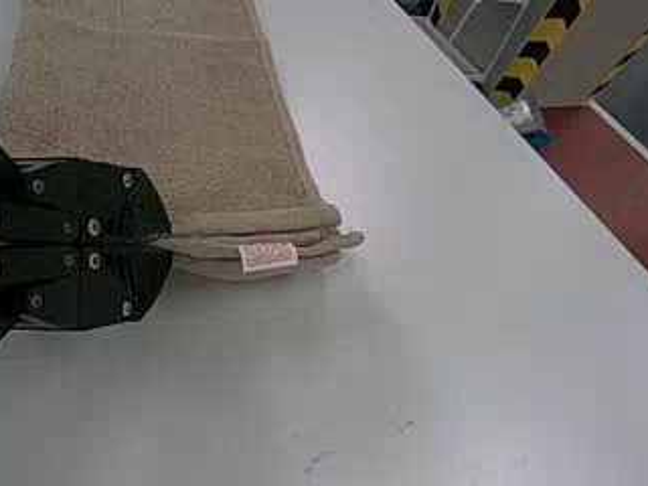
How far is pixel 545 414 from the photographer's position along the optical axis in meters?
0.248

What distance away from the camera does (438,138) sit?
1.259 ft

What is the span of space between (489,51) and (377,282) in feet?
7.582

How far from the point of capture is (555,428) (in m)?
0.245

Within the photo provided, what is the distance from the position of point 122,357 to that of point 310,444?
94 millimetres

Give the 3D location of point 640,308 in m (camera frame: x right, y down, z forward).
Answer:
(0.237, 0.049, 0.329)

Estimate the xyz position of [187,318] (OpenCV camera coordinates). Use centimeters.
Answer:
(-6.8, 3.8, 21.6)

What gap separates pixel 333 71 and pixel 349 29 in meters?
0.094

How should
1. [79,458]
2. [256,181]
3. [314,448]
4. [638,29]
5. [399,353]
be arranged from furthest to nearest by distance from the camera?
[638,29] > [256,181] > [399,353] > [314,448] > [79,458]

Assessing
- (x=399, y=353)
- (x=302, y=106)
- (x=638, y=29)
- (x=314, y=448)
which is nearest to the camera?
(x=314, y=448)

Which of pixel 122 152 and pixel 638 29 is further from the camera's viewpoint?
pixel 638 29

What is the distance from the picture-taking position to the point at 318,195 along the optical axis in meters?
0.292

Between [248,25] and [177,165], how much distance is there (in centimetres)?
19.8

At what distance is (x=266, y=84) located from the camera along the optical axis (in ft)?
1.154

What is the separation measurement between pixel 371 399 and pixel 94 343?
0.134 m

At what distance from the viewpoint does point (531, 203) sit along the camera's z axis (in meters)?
0.368

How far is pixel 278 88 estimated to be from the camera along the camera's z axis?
353mm

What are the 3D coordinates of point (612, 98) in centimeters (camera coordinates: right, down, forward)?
(189.1, -95.1, 288.0)

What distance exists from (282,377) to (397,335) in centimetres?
7.2

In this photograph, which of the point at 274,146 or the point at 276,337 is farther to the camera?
the point at 274,146

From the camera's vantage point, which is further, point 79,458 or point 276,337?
point 276,337

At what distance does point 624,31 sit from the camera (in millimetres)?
2161

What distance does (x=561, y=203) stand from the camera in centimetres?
38.3
